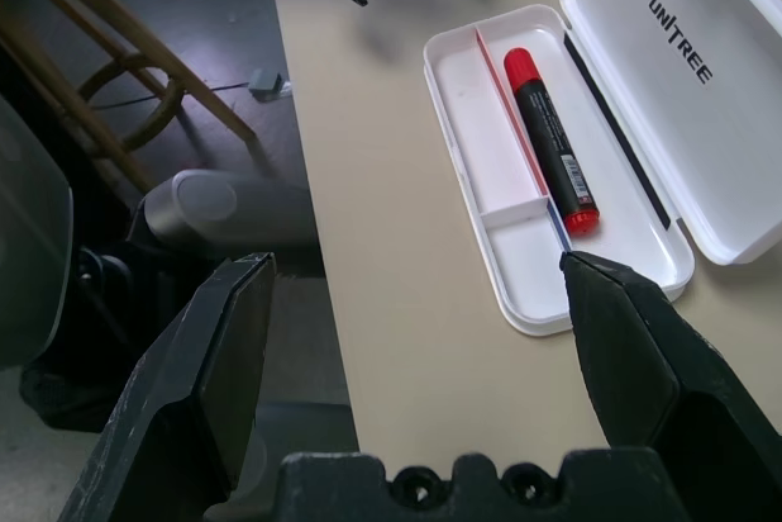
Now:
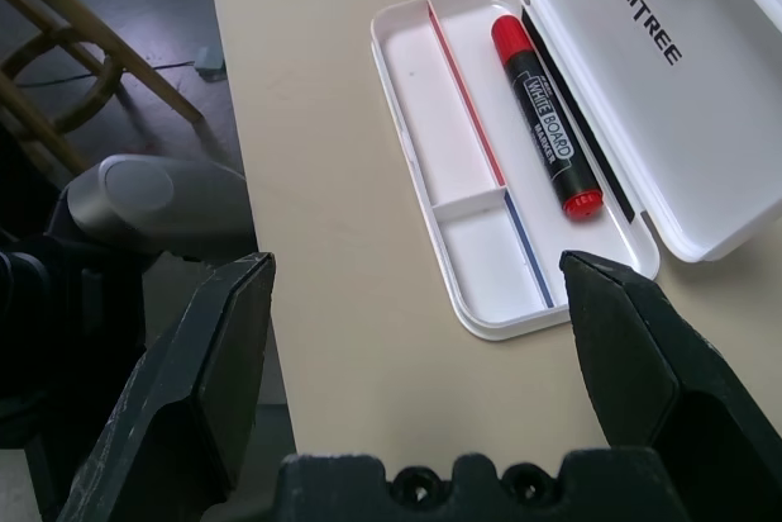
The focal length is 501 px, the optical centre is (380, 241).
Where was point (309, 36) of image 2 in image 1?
[366, 61]
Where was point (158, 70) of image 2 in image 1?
[215, 91]
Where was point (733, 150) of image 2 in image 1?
[760, 160]
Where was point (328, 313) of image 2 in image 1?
[384, 310]
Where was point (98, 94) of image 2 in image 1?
[161, 115]
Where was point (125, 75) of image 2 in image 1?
[186, 97]
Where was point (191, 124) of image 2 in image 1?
[244, 142]
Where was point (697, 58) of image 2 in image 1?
[727, 78]
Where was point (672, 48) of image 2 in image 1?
[704, 68]
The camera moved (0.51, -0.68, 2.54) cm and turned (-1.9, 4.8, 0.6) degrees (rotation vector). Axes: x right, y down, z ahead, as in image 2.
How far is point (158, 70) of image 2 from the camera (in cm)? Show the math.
In image 1: (215, 91)
Lens distortion: small
With the camera's turn undone = (215, 91) rotated by (1.9, -4.8, -0.6) degrees = (163, 70)
Disparity in x = 163 - 158 = 5 px, too small to triangulate
Depth ~ 137.4 cm
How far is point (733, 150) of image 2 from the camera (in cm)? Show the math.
In image 1: (760, 160)
Lens distortion: small
With the camera's turn undone = (760, 160) rotated by (1.9, -4.8, -0.6) degrees = (699, 144)
Disparity in x = 699 - 733 = -34 px
Pixels from centre = 699 - 380 = 319 px
Depth = (focal length * move right - pixels from centre * move ahead) / disparity = (501 * 0.51 - 319 * 2.54) / (-34) = (255.51 - 810.26) / (-34) = -554.75 / (-34) = 16.3 cm
